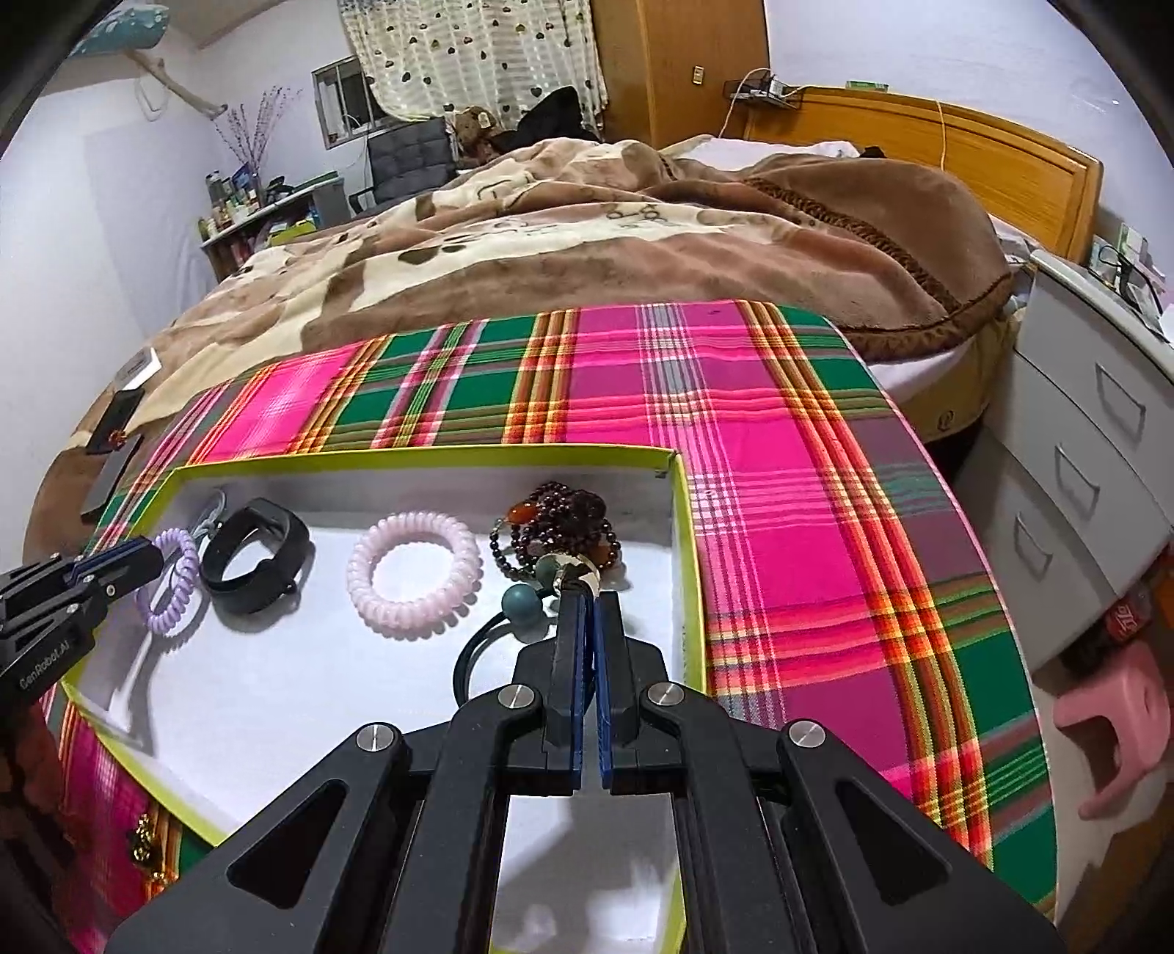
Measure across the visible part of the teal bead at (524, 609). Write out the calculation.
Physical size: about 1.4 cm
Opposite edges: (510, 586), (533, 624)
Size in the image = sqrt((533 - 510)^2 + (624 - 586)^2) = 44 px
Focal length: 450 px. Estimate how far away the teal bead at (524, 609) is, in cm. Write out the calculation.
Distance = focal length * physical size / size in the image = 450 * 1.4 / 44 = 14.3 cm
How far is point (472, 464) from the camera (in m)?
0.163
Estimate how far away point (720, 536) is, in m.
0.162
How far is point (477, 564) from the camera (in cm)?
15.7
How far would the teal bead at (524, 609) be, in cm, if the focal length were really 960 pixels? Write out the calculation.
Distance = focal length * physical size / size in the image = 960 * 1.4 / 44 = 30.5 cm
